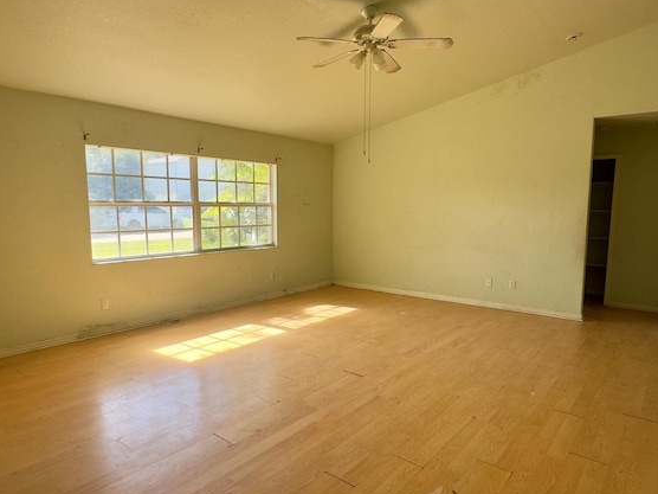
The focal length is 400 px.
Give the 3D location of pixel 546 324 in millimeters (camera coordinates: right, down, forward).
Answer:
(2558, 906, 4608)

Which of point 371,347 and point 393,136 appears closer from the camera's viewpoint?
point 371,347

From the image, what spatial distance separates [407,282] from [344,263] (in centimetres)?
128

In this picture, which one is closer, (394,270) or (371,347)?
(371,347)

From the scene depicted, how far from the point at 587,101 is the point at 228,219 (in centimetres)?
467

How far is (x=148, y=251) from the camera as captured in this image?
4.76m

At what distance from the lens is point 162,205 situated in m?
4.81

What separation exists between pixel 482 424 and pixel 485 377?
760 millimetres

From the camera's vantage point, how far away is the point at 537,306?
5033mm

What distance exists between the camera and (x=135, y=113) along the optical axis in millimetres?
4454

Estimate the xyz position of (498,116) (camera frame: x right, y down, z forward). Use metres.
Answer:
(2.22, -1.70, 5.18)

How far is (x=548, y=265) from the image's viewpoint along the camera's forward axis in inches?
194

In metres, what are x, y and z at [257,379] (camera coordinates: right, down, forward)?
(-0.57, 1.05, 3.16)

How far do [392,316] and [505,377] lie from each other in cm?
194

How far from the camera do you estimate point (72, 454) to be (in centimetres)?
223

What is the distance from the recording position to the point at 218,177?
17.8ft

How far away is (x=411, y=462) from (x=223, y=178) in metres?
4.40

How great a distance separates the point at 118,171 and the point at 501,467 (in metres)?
4.47

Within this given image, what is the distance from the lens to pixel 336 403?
2.76 meters

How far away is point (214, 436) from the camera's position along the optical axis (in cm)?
238

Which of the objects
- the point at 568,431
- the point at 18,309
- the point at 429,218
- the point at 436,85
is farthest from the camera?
the point at 429,218

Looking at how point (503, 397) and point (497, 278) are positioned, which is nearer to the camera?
point (503, 397)

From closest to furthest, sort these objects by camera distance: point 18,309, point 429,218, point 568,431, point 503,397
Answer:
point 568,431
point 503,397
point 18,309
point 429,218
